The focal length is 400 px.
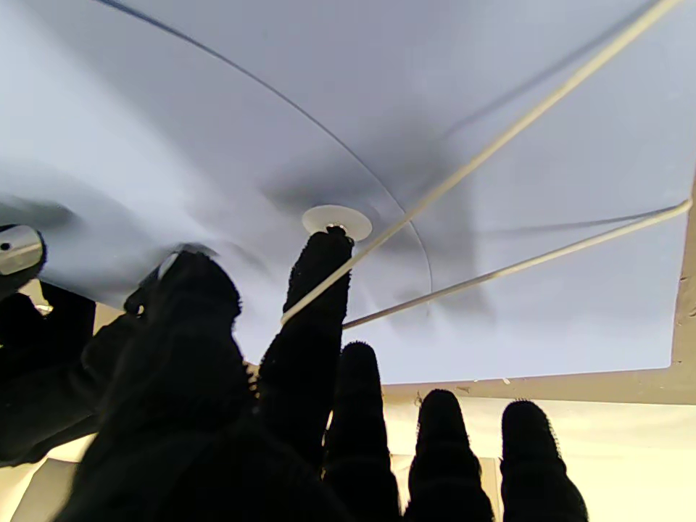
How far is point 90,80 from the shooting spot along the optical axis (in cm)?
10.0

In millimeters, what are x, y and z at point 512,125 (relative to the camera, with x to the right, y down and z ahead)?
(38, -31, 91)

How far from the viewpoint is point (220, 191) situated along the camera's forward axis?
127 mm

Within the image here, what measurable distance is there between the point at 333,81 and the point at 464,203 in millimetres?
52

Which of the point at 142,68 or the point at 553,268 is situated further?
the point at 553,268

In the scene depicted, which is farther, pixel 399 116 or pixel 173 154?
pixel 173 154

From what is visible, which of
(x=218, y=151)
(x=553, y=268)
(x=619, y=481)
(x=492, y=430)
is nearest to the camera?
(x=218, y=151)

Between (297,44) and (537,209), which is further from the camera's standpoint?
(537,209)

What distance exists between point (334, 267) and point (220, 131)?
0.154 ft

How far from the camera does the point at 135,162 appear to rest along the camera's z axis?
124mm

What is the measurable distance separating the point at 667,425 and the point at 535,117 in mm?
422

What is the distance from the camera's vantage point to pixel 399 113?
0.303ft

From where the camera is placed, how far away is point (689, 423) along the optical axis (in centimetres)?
35.0

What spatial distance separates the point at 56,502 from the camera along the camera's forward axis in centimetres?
66.8

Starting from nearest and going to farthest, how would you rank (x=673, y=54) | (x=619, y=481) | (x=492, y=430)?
1. (x=673, y=54)
2. (x=619, y=481)
3. (x=492, y=430)

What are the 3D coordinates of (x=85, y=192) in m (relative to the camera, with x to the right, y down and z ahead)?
(-0.091, -0.024, 0.142)

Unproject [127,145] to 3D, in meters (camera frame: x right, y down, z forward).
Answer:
(-0.064, -0.033, 0.118)

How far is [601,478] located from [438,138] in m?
0.420

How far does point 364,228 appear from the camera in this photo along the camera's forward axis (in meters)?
0.132

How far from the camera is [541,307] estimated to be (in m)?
0.163

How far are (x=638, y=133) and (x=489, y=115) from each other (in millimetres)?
36

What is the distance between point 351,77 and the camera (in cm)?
8.7

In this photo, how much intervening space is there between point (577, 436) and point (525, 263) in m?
0.352
